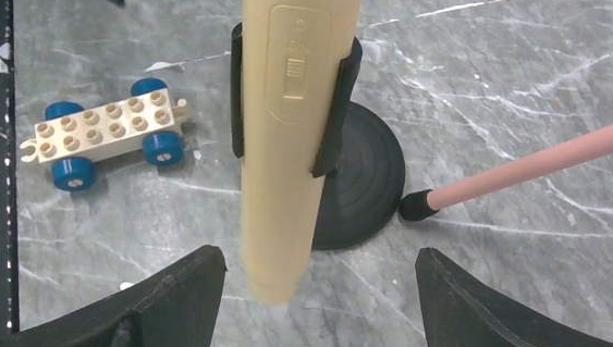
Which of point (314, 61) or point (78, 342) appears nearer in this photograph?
point (78, 342)

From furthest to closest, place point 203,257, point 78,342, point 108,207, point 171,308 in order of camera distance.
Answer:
point 108,207 > point 203,257 > point 171,308 > point 78,342

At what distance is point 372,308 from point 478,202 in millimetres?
109

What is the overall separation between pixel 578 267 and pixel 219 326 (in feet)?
0.817

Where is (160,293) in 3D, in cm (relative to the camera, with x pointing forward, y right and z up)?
(10.3, -3.2, -2.6)

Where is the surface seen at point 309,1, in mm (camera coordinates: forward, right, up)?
(127, 1, 45)

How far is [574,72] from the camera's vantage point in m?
0.374

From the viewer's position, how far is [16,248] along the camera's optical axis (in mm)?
339

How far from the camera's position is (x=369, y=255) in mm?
324

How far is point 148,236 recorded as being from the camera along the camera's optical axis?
33.8 centimetres

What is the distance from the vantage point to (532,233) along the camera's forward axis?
324 millimetres

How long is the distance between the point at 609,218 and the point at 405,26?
218 millimetres

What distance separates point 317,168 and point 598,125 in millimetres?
291

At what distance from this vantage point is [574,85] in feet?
1.210

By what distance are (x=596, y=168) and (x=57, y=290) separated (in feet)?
1.298

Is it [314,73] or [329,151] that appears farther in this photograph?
[329,151]

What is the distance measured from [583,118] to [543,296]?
14.7cm

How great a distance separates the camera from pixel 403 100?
0.371 m

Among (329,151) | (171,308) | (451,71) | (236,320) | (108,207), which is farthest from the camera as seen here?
(451,71)

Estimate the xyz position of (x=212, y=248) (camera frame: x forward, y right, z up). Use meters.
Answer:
(0.154, -0.030, -0.024)

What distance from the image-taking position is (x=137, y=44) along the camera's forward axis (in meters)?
0.403

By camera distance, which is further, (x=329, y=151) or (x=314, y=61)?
(x=329, y=151)

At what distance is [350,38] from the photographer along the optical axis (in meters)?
0.139
